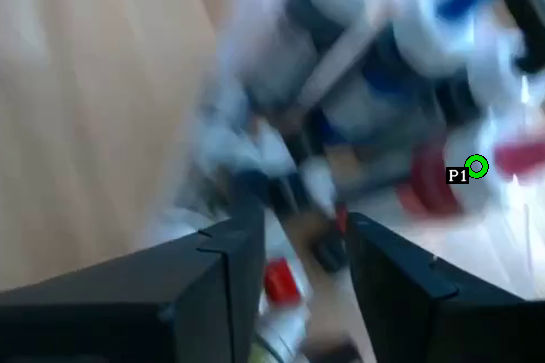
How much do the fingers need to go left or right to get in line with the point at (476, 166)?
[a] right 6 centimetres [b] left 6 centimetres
a
